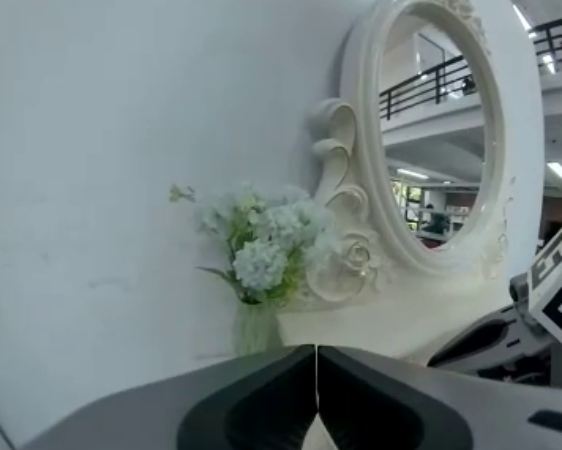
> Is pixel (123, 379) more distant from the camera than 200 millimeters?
Yes
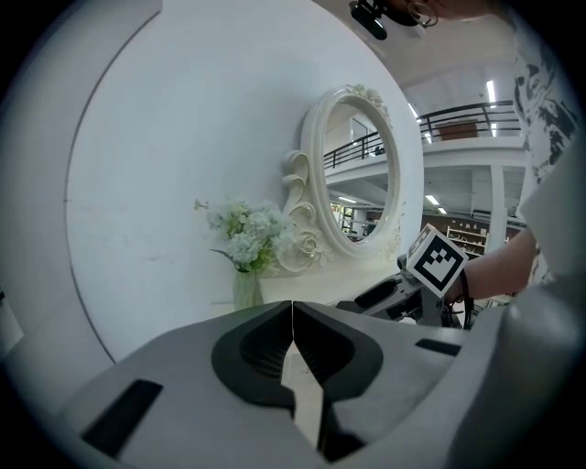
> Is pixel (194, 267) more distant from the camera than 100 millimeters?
Yes
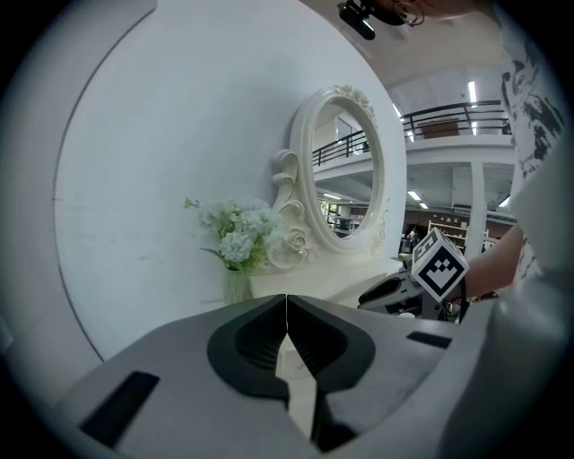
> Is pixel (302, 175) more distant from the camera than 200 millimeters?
Yes
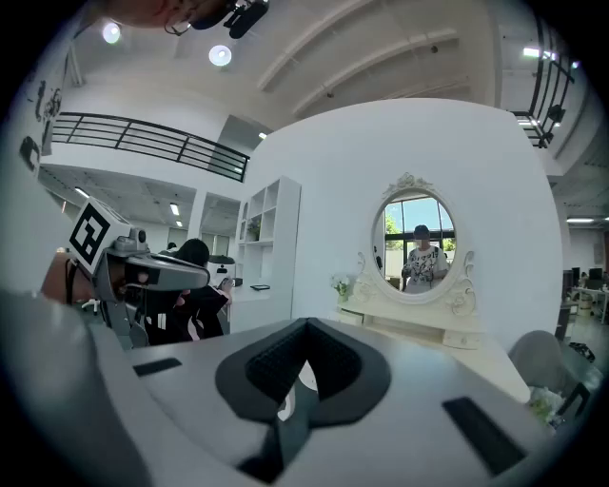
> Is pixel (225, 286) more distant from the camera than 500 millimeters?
Yes
